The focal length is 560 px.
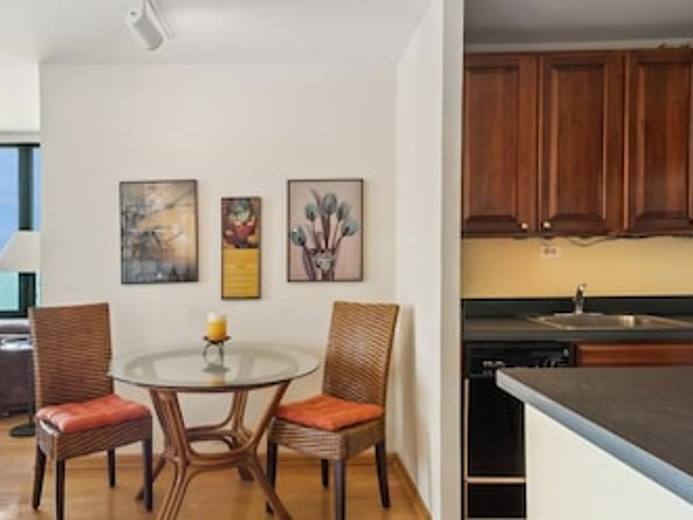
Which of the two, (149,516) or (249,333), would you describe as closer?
(149,516)

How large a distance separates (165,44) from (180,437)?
203 cm

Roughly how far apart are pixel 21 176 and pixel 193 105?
275 centimetres

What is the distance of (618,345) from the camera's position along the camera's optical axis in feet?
8.21

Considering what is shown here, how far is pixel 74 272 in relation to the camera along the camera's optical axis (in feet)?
10.4

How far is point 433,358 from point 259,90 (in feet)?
6.12

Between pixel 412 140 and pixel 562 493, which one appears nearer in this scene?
pixel 562 493

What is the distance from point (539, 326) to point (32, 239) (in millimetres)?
3483

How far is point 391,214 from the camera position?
339cm

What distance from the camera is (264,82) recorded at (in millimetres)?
3313

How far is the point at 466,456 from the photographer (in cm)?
249

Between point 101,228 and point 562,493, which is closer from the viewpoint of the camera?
point 562,493

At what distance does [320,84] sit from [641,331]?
213cm

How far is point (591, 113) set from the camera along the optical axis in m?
2.79

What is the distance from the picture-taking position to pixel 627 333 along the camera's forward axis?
2.50 m

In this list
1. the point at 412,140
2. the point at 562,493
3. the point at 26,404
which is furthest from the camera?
the point at 26,404

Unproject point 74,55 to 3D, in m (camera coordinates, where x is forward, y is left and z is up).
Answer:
(3.08, 1.54, 1.15)

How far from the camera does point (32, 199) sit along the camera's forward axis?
5.05 metres

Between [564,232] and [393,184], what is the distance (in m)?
1.02

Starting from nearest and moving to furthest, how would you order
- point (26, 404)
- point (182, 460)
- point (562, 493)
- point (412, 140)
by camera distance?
point (562, 493) < point (182, 460) < point (412, 140) < point (26, 404)

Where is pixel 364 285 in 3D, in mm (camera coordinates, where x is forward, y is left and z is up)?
(3378, -92, -152)

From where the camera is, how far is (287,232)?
131 inches

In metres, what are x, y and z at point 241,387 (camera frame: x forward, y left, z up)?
(2.18, 0.43, -0.51)
